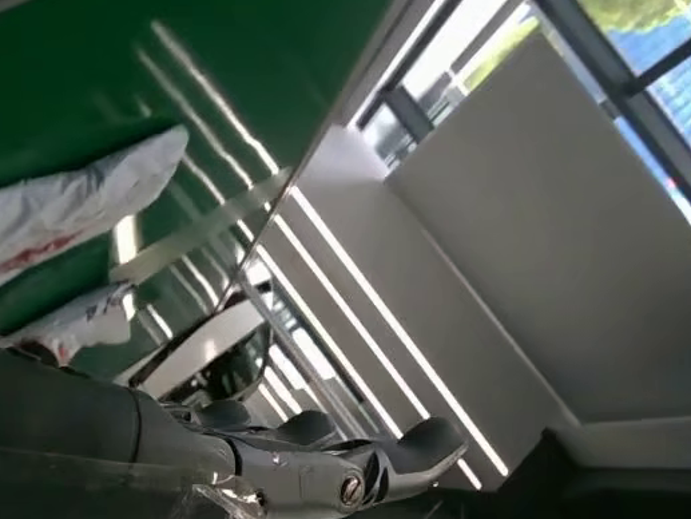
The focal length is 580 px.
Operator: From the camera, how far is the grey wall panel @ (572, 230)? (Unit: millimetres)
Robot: 2364 mm from the camera.
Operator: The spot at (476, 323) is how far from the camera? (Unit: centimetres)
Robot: It's 293.0 cm away.
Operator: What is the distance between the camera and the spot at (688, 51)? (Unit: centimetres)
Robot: Around 186.0 cm.
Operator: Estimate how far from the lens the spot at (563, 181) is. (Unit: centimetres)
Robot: That's 228.7 cm.
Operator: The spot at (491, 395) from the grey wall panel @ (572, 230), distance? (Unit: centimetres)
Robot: They're about 97.1 cm apart.
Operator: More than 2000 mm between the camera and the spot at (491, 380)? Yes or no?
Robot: Yes.
